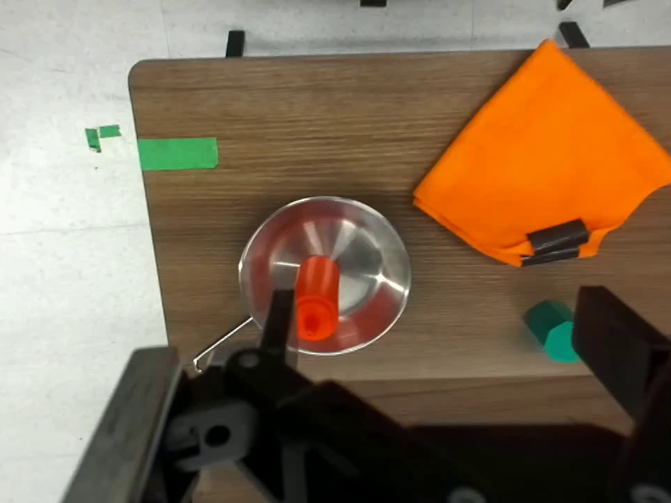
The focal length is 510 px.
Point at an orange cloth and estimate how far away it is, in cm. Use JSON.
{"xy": [552, 161], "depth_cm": 38.4}
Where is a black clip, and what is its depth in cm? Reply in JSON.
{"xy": [556, 242], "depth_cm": 39.6}
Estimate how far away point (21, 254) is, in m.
1.102
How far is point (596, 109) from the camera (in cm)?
36.8
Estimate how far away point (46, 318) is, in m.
1.155
